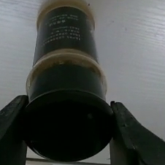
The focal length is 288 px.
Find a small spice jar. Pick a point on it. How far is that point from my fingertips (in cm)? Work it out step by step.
Where the fingertips would meet: pixel (70, 105), depth ≈ 14.9 cm
Small spice jar: pixel (65, 45), depth ≈ 14.7 cm
Forward = object depth − fingertip depth = 14.7 − 14.9 = -0.2 cm
Right of the fingertips ≈ -0.2 cm
Down from the fingertips ≈ -3.1 cm
Distance = √(forward² + right² + down²) = √((-0.2)² + (-0.2)² + (-3.1)²) = 3.1 cm
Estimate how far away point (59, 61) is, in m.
0.138
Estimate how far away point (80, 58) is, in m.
0.139
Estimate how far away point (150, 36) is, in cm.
21.7
